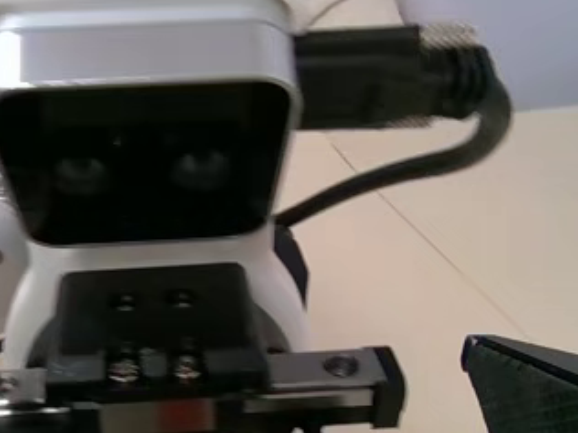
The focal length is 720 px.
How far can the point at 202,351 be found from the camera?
117 mm

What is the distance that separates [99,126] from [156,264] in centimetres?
4.0

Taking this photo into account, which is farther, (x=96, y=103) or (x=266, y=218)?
(x=266, y=218)

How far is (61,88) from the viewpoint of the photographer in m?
0.092

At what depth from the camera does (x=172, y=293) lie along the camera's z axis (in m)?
0.129

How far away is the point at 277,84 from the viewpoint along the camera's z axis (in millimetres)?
100

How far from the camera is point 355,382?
124 mm

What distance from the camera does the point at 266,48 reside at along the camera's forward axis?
0.330ft

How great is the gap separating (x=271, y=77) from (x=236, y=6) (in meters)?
0.011

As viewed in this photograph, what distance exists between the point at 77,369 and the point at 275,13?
6.1 centimetres

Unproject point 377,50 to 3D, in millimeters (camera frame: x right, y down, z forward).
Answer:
(12, -24, 113)

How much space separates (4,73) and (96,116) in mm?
13

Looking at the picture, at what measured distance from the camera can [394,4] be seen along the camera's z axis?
4.417 ft

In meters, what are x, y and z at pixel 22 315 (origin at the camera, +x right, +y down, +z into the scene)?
(-0.052, 0.019, 0.134)

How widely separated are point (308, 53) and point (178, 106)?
0.023 meters

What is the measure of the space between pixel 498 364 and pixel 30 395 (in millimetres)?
72

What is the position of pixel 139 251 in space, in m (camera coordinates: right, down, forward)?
(-0.027, 0.006, 0.130)

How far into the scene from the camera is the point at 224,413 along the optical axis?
4.63 inches

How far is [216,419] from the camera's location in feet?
0.385
